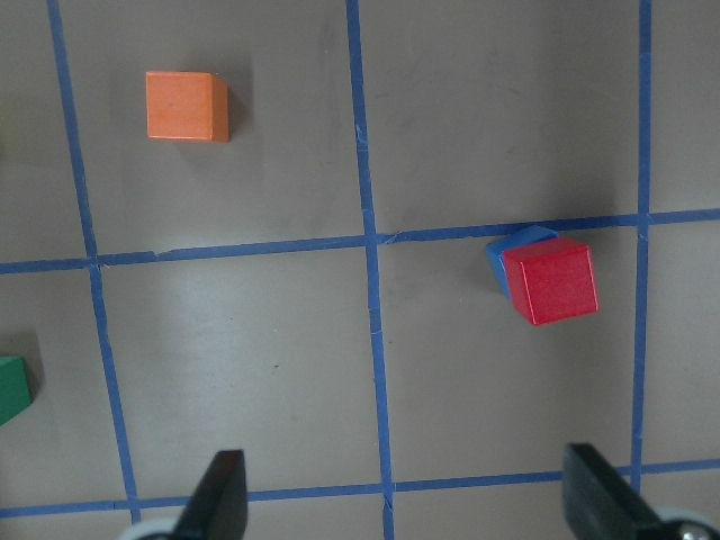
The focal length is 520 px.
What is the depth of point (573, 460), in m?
0.137
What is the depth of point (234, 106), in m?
0.435
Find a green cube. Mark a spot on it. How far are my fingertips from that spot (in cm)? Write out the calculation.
Where the fingertips would meet: at (400, 458), depth ≈ 16.0 cm
Green cube: at (14, 381), depth ≈ 46.2 cm
Forward = object depth - fingertip depth = 46.2 - 16.0 = 30.2 cm
Right of the fingertips ≈ -32.1 cm
Down from the fingertips ≈ 4.2 cm
Total distance = √(forward² + right² + down²) = √(30.2² + (-32.1)² + 4.2²) = 44.3 cm
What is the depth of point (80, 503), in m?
0.503
